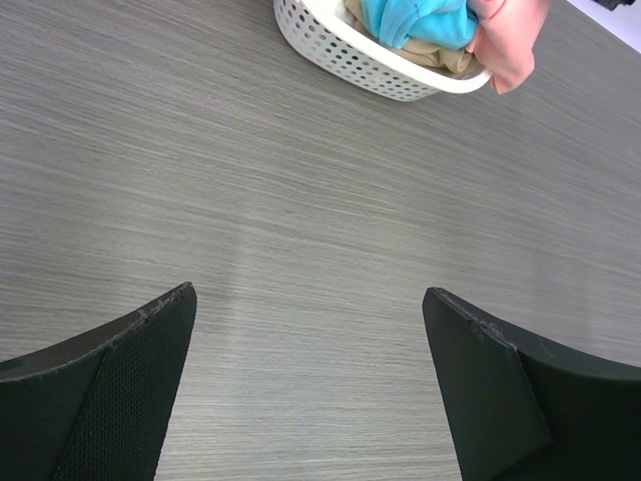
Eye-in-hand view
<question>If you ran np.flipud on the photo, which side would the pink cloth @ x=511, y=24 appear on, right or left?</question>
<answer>right</answer>
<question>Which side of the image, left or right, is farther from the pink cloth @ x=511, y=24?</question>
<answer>left</answer>
